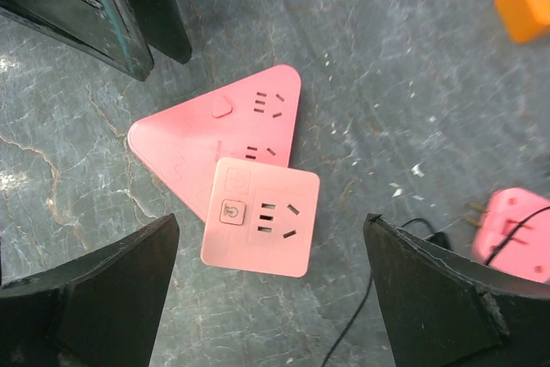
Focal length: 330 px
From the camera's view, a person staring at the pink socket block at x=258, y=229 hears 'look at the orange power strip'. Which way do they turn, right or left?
right
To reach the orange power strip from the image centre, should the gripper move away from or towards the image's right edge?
towards
